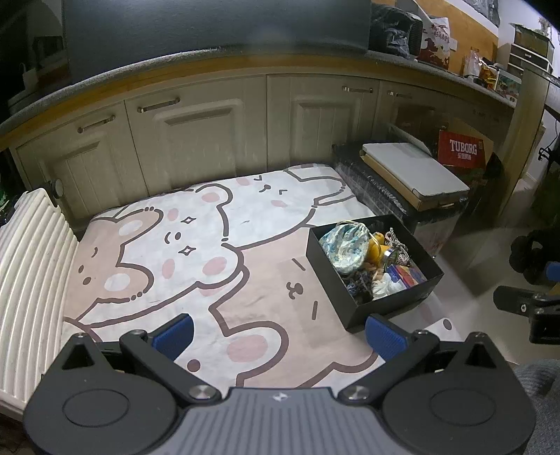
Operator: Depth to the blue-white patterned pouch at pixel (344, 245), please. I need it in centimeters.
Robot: Approx. 39 centimeters.
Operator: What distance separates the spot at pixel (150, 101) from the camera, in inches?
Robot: Approx. 19 inches.
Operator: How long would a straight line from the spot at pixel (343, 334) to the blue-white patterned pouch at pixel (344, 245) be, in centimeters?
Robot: Approx. 16 centimeters.
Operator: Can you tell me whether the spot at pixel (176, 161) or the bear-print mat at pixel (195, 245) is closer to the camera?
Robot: The bear-print mat at pixel (195, 245).
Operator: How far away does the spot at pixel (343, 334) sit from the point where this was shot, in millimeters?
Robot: Approx. 312 millimeters.
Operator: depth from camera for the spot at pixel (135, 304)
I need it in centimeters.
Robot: Approx. 33 centimeters.
